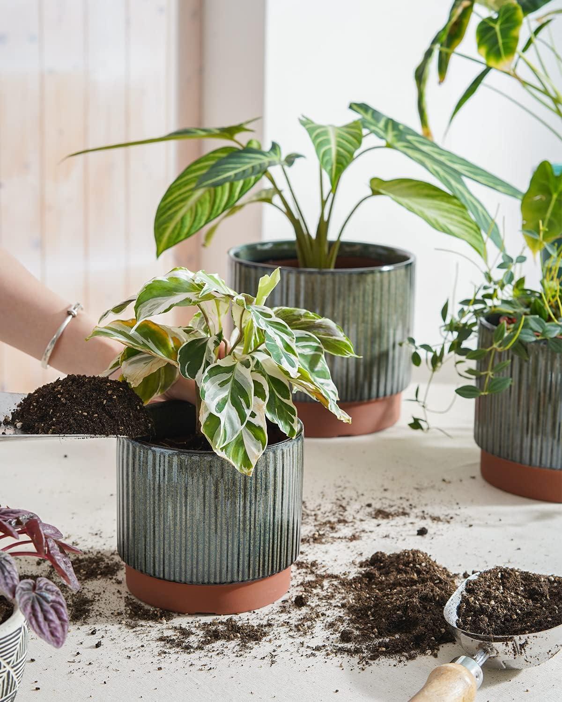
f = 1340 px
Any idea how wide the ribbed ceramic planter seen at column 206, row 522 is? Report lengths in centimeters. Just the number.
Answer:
16.0
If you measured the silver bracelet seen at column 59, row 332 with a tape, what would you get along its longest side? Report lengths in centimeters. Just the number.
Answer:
7.0
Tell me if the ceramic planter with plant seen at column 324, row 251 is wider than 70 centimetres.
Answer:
No.
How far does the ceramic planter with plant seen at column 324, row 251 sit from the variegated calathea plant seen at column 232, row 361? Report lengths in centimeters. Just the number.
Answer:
52.4
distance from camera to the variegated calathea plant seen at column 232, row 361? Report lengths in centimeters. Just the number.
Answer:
102.6
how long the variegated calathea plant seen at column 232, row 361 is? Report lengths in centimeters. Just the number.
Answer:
20.7
